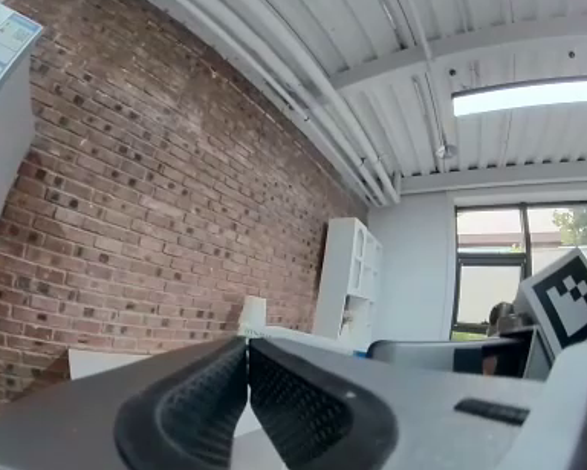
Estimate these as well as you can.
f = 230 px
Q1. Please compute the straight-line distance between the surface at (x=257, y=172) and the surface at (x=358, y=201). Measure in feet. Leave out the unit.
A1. 6.2

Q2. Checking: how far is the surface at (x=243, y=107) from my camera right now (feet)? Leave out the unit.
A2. 4.5

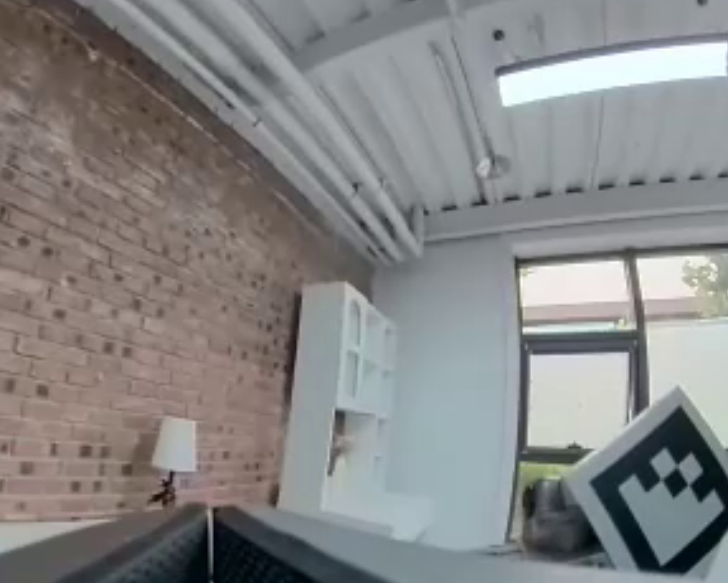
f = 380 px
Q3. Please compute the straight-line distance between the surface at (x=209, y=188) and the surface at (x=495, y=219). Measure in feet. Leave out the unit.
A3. 7.8

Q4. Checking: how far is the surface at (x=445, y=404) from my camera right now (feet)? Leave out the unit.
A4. 9.6

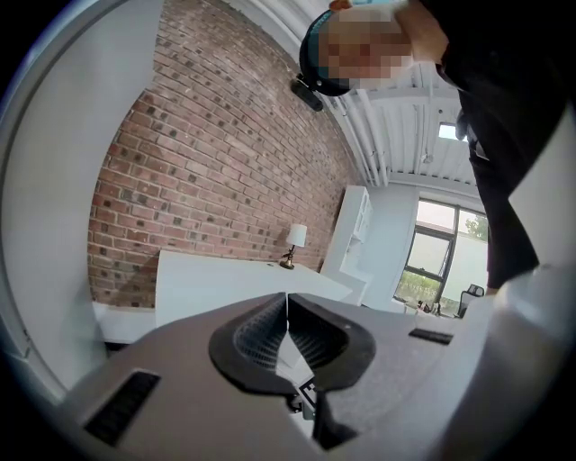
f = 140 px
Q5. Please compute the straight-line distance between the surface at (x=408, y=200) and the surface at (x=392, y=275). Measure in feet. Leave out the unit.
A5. 5.1

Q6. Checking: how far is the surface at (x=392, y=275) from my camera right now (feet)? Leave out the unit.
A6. 7.0

